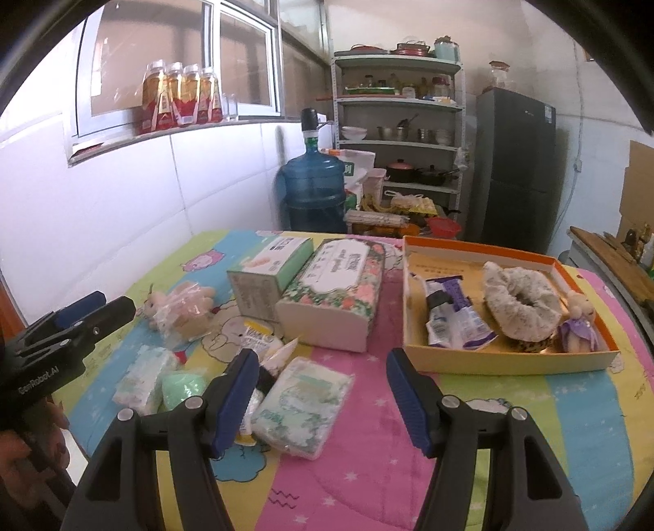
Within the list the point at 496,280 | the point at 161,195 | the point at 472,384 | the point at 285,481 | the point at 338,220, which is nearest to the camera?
the point at 285,481

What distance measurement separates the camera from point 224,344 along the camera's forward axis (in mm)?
253

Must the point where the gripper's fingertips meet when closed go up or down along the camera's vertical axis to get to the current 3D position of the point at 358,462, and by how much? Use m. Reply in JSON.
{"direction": "down", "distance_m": 0.092}

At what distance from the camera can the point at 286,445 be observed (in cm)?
14.6

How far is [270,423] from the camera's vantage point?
15.7 centimetres

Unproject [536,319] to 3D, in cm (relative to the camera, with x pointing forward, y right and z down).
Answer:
(18.9, 21.9, 3.5)

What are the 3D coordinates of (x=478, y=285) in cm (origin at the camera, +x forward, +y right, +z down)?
(30.1, 21.3, 0.0)

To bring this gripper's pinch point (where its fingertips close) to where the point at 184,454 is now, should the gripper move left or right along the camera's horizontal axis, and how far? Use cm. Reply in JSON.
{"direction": "left", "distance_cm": 3.9}

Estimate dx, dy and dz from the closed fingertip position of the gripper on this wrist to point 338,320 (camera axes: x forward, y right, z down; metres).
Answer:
(0.085, 0.011, -0.007)

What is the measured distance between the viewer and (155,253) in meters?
0.450

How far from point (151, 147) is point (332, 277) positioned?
1.605 ft

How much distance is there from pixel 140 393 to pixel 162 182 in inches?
18.14

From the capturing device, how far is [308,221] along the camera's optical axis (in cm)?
105.3

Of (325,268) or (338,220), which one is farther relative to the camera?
(338,220)

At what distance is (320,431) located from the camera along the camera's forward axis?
0.153 metres

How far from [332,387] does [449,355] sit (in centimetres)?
10.0

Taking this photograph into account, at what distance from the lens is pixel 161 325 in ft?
0.772

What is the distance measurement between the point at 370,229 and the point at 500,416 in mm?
1013

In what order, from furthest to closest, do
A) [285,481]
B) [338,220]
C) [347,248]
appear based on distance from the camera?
[338,220], [347,248], [285,481]

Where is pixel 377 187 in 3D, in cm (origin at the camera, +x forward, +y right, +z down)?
(136.5, 30.9, -57.3)

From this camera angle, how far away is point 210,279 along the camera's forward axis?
0.371 metres

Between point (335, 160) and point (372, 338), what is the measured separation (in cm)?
88.7

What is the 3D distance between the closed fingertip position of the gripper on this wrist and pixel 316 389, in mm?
67

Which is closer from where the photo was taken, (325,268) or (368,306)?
(368,306)

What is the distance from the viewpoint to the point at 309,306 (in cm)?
21.5

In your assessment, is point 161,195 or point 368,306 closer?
point 368,306

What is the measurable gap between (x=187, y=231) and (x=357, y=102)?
1.761 meters
